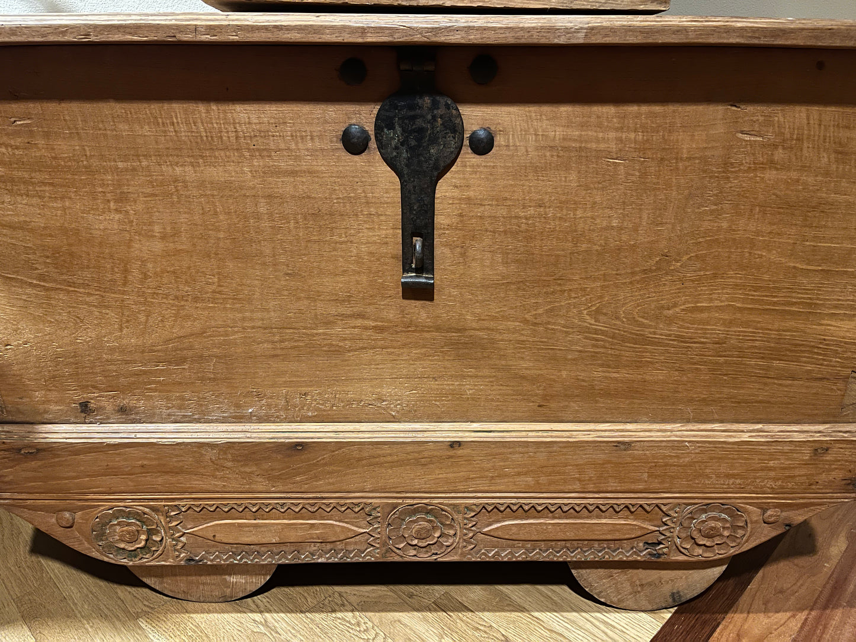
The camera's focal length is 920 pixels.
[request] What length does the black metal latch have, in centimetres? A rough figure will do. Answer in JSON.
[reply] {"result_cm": 21}
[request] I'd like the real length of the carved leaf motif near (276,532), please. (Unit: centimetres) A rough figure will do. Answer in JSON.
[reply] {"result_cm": 19}
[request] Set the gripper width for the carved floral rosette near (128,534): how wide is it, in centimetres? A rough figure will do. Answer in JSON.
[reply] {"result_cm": 8}
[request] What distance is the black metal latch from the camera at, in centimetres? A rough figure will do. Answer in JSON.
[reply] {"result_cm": 83}
